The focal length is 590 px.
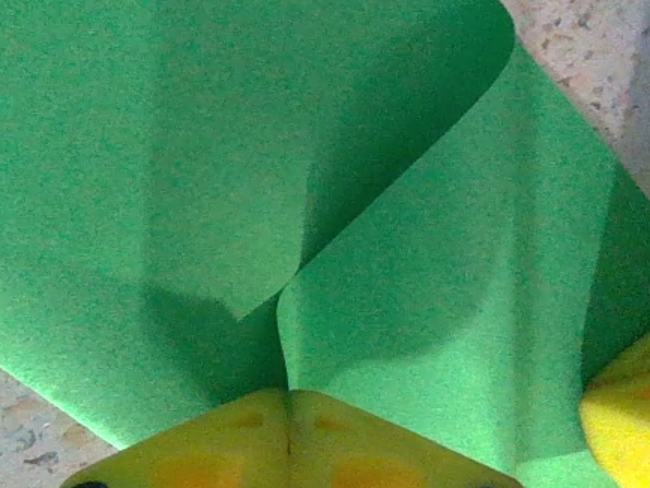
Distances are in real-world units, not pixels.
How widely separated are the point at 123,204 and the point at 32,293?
18mm

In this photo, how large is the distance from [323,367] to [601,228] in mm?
60

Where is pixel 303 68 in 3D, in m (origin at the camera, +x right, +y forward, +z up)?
(-0.003, 0.092, 0.028)

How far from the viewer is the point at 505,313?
0.355 ft

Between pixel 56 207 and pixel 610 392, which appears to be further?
pixel 610 392

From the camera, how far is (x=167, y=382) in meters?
0.09

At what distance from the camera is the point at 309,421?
0.08 meters

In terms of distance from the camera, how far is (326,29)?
92mm

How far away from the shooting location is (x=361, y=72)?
0.10m

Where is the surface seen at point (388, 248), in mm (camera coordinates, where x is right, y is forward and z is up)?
(10, 100, -1)

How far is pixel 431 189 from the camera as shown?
101 millimetres

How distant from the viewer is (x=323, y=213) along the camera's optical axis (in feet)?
0.31

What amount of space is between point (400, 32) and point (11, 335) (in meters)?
0.08

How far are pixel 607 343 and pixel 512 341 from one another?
0.076 ft

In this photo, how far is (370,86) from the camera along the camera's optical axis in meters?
0.10

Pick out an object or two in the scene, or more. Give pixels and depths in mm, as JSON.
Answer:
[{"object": "sheet", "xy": [176, 105], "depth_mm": 86}]
